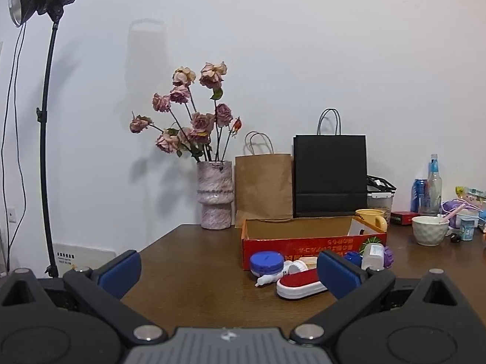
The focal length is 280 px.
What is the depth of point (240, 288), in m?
0.479
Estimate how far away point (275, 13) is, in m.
0.967
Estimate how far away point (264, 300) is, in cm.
43.0
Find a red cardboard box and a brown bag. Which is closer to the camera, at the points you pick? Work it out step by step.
Red cardboard box: pixel (312, 242), depth ≈ 54.7 cm
Brown bag: pixel (263, 177), depth ≈ 96.8 cm
Depths: 54.7 < 96.8
Closer: red cardboard box
